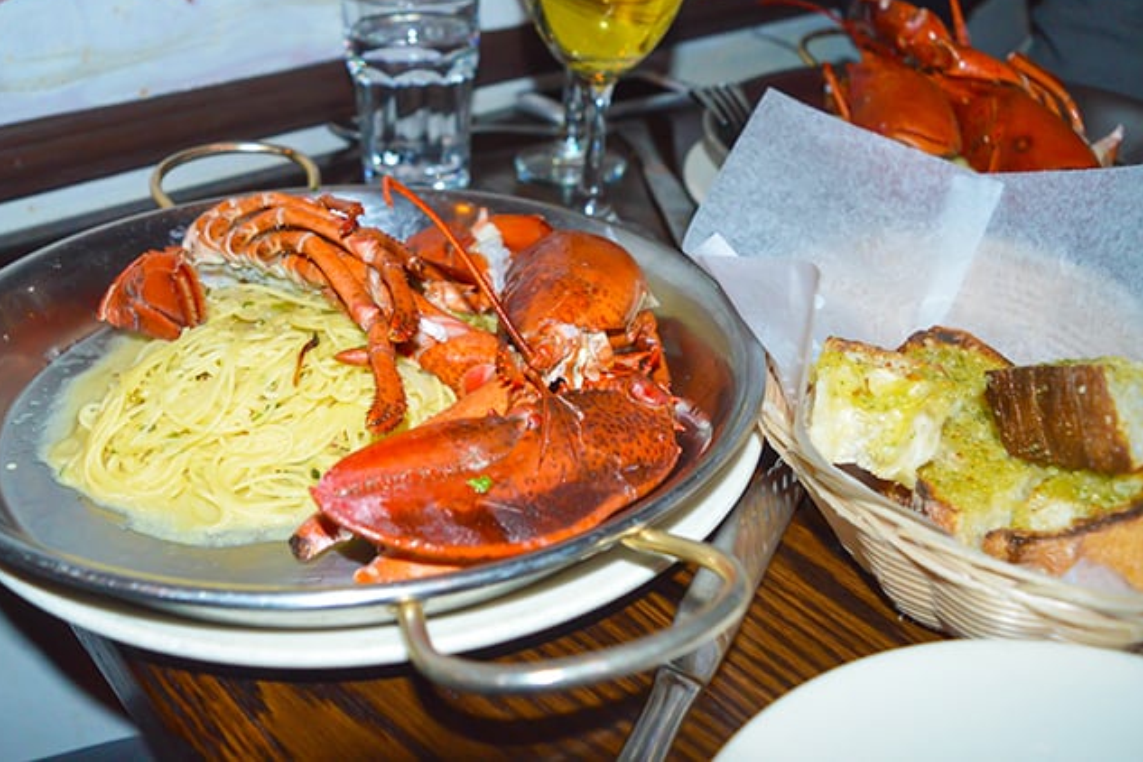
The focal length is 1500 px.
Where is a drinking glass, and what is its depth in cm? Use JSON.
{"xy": [414, 76], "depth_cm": 79.5}
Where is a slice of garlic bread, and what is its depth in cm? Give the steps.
Pixel: (876, 408)
Endpoints: (813, 369), (938, 450)
Apparent span = sqrt((938 - 813)^2 + (450 - 369)^2) = 149 px
True span: about 4.9 cm
Depth = focal length * true span / apparent span = 1500 * 4.9 / 149 = 49.3 cm
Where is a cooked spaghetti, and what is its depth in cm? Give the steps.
Pixel: (230, 418)
Endpoints: (64, 483), (407, 360)
Apparent span = sqrt((407 - 64)^2 + (483 - 360)^2) = 364 px
True span: about 14.5 cm
Depth = focal length * true span / apparent span = 1500 * 14.5 / 364 = 59.8 cm
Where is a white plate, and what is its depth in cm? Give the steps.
Pixel: (387, 636)
Endpoints: (8, 587), (728, 511)
Apparent span = sqrt((728 - 8)^2 + (587 - 511)^2) = 724 px
True span: about 21.8 cm
Depth = focal length * true span / apparent span = 1500 * 21.8 / 724 = 45.2 cm
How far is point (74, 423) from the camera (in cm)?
57.6
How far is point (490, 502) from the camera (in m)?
0.474
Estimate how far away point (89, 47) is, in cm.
77.8
